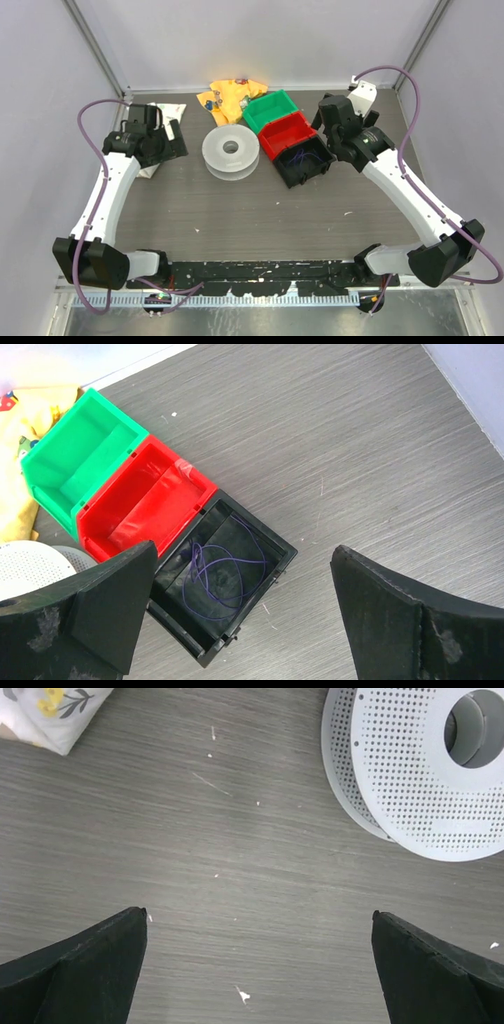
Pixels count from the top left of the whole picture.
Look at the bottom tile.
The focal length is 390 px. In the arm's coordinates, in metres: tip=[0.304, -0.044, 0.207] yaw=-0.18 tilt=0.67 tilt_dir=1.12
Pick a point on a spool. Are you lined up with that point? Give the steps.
Spool: at (466, 755)
Going straight down, the gripper lands at: (216, 844)
Gap right in the picture: about 0.205 m
Gap up in the picture: about 0.074 m
Picture right, in the arm's axes = (cos(yaw), sin(yaw)) = (cos(-0.18), sin(-0.18)) = (0.984, -0.179)
Picture up, in the arm's axes = (-sin(yaw), cos(yaw)) = (0.179, 0.984)
Move = gap right * picture right + gap up * picture up = 0.205 * (0.984, -0.179) + 0.074 * (0.179, 0.984) = (0.215, 0.036) m
New position = tip + move = (0.304, -0.044) + (0.215, 0.036) = (0.519, -0.008) m
Distance to move = sqrt(0.215^2 + 0.036^2) = 0.218 m
Lined up (within 0.02 m)? 0.218 >= 0.02, so no
